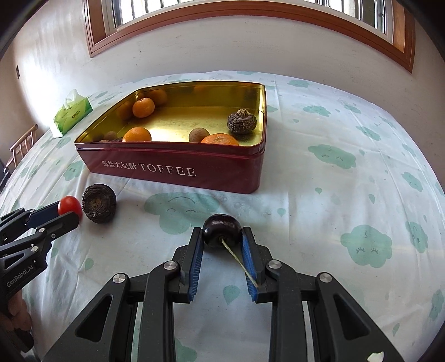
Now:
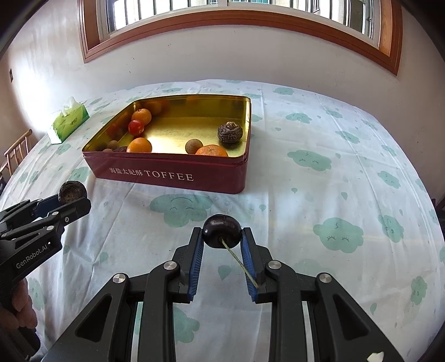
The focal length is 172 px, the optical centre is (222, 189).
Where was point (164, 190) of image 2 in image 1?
[162, 187]
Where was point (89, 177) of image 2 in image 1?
[83, 172]
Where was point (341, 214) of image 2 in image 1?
[371, 220]
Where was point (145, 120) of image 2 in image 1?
[147, 110]
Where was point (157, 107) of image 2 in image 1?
[161, 96]
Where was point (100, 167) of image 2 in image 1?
[94, 161]
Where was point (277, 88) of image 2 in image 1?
[291, 81]
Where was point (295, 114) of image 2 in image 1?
[313, 107]
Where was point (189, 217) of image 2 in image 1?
[190, 222]
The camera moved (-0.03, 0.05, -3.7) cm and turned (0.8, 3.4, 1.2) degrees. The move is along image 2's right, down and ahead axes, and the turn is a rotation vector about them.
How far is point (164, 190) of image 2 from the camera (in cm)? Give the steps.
Same point in image 1: (162, 187)
Lens distortion: small
Corrected for the turn = (162, 187) rotated by (-0.8, -3.4, -1.2) degrees = (150, 191)
Parallax in x = 150 - 164 = -14 px
Pixels from centre = 150 - 222 = -72 px
Depth = (focal length · move right - pixels from centre · move ahead) / parallax = (172 · (-0.03) - (-72) · (-3.7)) / (-14) = (-5.16 - 266.4) / (-14) = -271.56 / (-14) = 19.4 cm
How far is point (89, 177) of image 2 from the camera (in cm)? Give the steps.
Same point in image 1: (83, 172)
Lens distortion: too large to triangulate
Depth ≈ 21.6 cm
